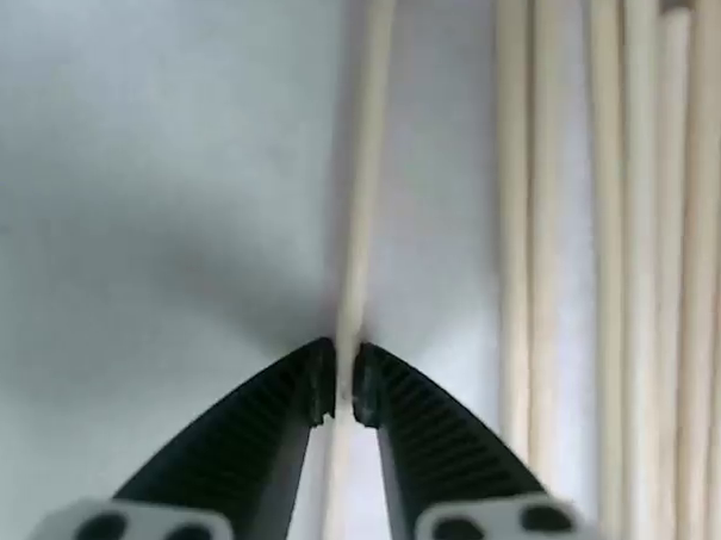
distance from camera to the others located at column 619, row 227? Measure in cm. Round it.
14 cm.
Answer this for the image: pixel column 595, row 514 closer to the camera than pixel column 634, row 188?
Nope.
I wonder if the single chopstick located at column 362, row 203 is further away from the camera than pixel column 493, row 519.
Yep.
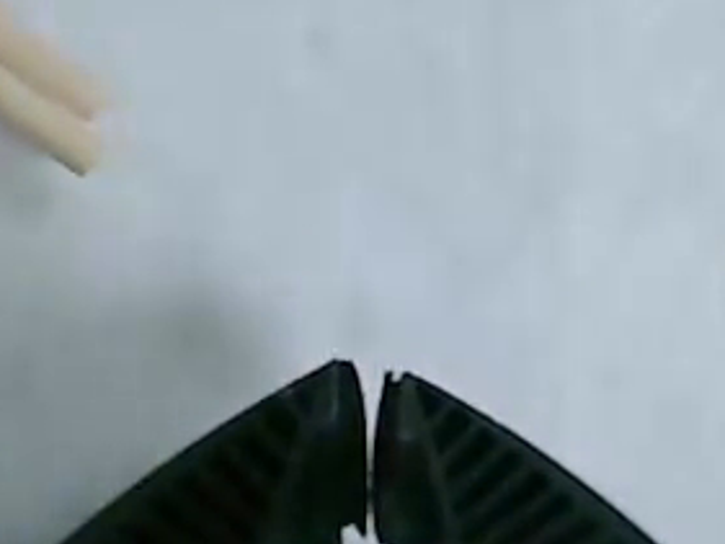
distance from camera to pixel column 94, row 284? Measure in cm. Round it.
15 cm.
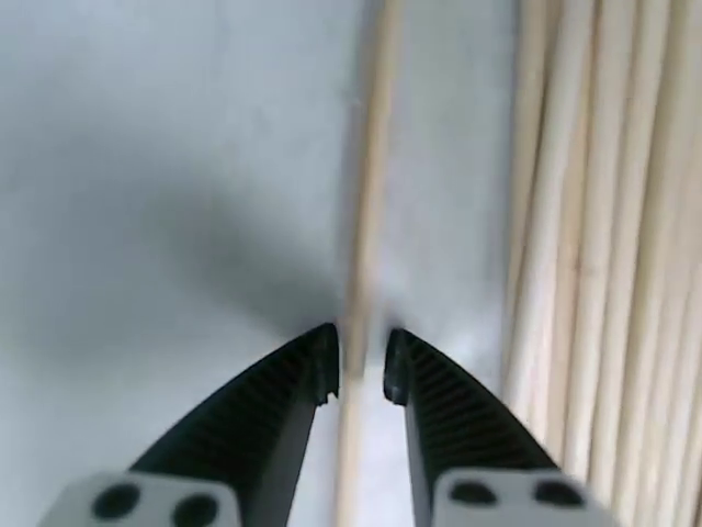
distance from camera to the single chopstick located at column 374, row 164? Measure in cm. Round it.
13 cm.
